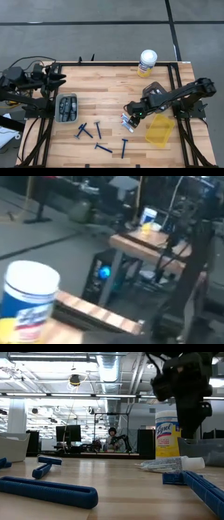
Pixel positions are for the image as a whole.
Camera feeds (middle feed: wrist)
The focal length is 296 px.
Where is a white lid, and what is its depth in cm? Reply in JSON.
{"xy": [33, 278], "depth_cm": 60.6}
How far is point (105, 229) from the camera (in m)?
4.961
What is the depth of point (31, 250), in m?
3.729
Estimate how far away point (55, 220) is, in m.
5.159
